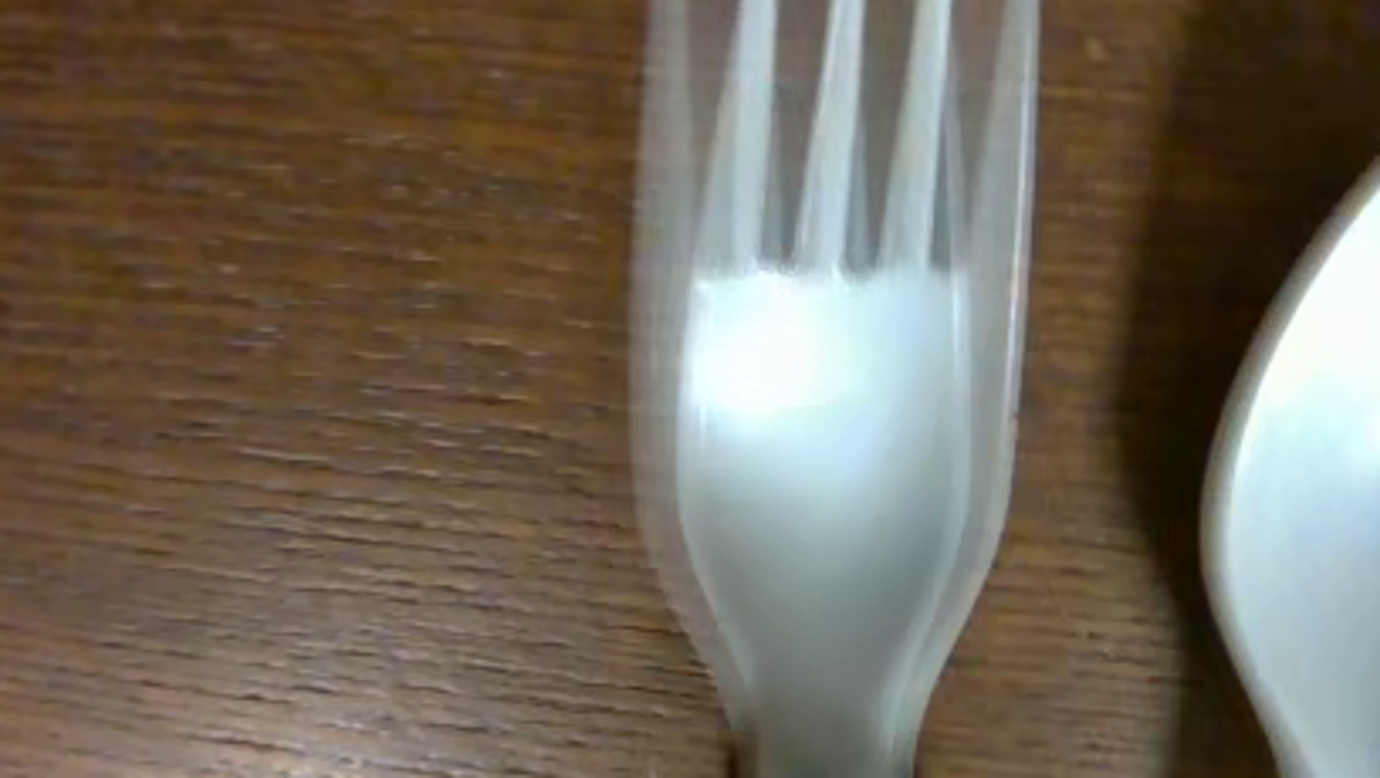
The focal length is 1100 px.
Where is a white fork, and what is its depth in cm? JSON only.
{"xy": [830, 299], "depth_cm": 8.0}
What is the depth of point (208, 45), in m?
0.08
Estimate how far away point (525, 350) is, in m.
0.09
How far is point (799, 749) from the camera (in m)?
0.09
